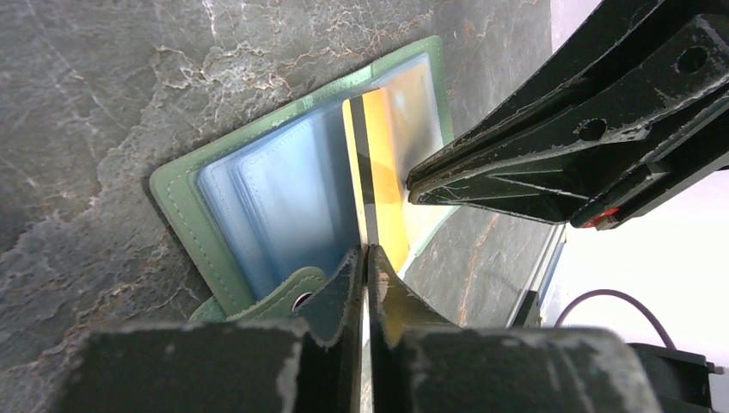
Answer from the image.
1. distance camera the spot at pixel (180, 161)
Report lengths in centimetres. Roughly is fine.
About 10 centimetres.
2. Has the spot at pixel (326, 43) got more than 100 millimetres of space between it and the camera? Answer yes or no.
Yes.
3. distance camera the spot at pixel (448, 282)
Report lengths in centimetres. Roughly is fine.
About 25 centimetres.
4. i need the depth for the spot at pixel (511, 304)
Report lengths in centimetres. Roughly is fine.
About 37 centimetres.
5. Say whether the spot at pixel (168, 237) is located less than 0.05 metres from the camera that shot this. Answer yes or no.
No.
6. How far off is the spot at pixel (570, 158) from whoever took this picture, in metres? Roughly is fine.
About 0.16 metres.
